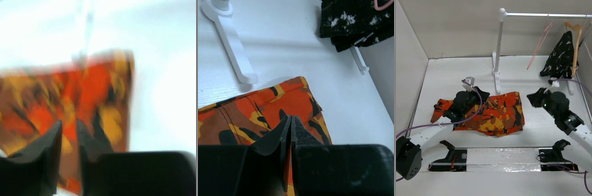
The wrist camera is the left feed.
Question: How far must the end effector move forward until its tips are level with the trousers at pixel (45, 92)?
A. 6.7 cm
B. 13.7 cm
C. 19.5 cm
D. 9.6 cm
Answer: C.

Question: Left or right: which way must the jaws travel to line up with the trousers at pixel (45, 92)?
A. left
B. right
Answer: A.

